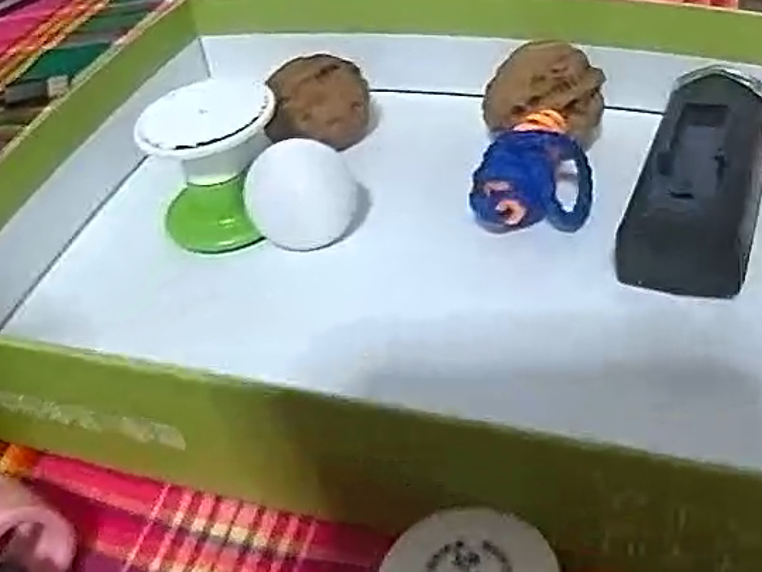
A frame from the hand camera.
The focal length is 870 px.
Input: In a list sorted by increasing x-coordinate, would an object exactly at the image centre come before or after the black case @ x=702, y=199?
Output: before
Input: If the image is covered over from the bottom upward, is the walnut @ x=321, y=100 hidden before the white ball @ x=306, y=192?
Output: no
